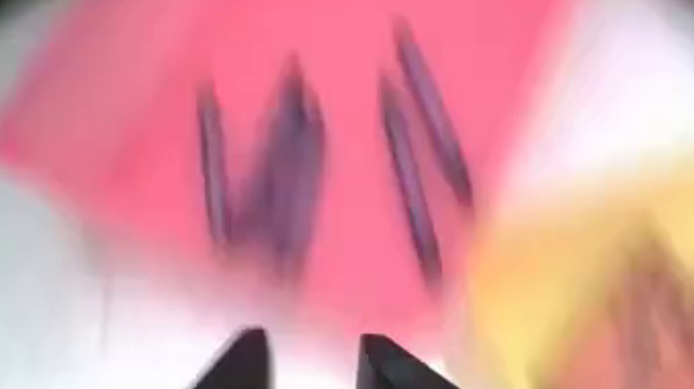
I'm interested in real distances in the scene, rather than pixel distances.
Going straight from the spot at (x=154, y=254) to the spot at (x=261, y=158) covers 2.6 inches.
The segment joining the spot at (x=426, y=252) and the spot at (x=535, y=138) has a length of 2.9 inches.
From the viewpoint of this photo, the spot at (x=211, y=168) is 12.1 inches away.
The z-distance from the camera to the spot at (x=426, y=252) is 11.1 inches.
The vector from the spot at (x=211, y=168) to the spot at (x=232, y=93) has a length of 1.7 inches.
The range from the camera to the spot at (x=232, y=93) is 12.9 inches.
